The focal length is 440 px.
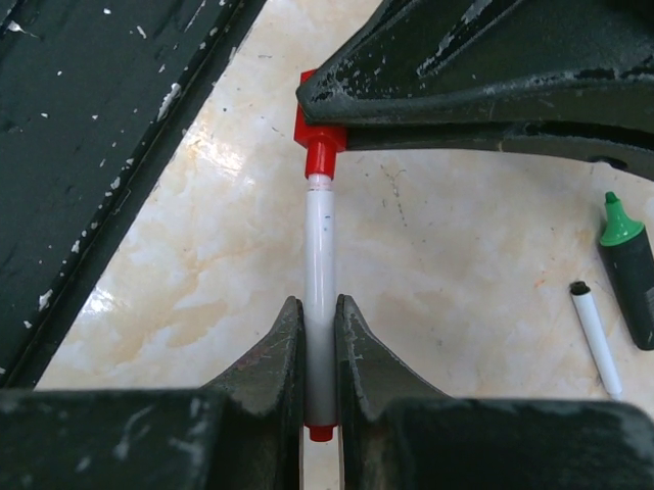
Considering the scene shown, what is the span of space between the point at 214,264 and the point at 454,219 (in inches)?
4.73

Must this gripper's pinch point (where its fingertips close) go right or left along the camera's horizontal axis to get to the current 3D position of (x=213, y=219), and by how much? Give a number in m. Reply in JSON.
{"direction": "left", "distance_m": 0.049}

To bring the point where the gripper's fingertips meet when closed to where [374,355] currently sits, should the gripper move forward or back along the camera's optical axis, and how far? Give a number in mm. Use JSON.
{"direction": "back", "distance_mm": 53}

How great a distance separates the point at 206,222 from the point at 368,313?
0.286ft

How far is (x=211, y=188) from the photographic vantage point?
0.633ft

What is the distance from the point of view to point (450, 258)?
0.225 meters

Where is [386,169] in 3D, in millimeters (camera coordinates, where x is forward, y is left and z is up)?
(214, -29, 36)

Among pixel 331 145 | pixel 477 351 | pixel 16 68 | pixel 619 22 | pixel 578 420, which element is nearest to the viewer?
pixel 578 420

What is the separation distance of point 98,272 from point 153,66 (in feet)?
0.287

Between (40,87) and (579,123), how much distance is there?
0.187m

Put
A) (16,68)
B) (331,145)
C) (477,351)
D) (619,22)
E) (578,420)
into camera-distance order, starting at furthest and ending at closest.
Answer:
(477,351)
(16,68)
(331,145)
(619,22)
(578,420)

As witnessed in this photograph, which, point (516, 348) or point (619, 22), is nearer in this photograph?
point (619, 22)

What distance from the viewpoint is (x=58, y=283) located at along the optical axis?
0.587 feet

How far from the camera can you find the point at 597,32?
88 millimetres

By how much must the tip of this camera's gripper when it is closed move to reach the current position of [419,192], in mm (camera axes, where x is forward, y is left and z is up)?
(70, -47, 48)

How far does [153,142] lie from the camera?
0.609 ft

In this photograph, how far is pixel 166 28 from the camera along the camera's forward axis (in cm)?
18.3

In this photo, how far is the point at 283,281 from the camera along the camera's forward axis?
0.204 m

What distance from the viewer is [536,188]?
9.32 inches

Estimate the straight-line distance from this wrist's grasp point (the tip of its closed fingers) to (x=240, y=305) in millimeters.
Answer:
63

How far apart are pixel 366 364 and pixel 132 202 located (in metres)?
0.137

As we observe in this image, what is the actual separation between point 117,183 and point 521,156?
0.198 meters

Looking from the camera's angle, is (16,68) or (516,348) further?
(516,348)

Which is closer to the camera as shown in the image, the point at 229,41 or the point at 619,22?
the point at 619,22

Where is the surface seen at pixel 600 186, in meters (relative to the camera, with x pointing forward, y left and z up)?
(0.248, -0.157, 0.034)

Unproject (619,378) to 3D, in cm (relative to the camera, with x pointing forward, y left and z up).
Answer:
(26.0, -17.7, -8.1)

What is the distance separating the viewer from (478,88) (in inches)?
3.89
